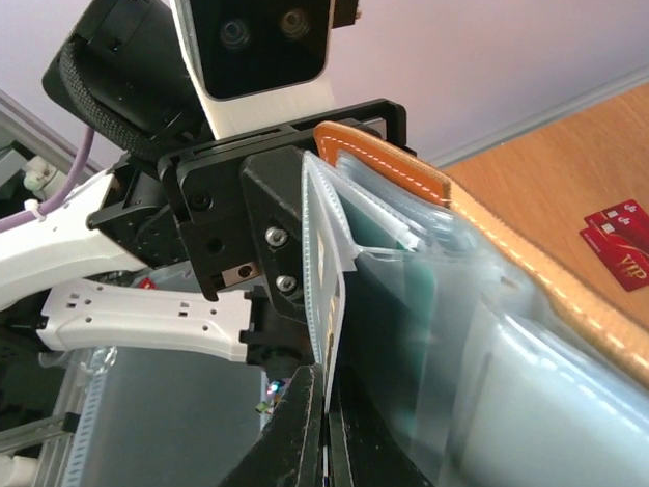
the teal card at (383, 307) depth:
9.3 cm
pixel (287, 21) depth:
11.5 cm
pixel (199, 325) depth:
39.3 cm
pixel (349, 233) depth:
9.1 cm
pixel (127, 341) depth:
38.9 cm
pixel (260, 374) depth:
56.3 cm
